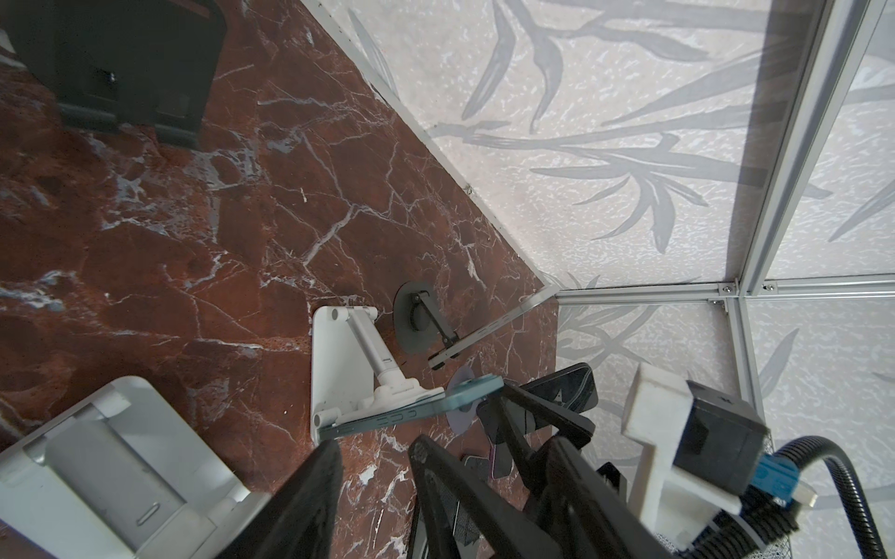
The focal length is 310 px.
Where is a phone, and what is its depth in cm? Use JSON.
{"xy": [410, 412], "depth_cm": 19.3}
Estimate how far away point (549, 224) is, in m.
0.615
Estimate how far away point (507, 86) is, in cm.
37.6
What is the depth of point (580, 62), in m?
0.339
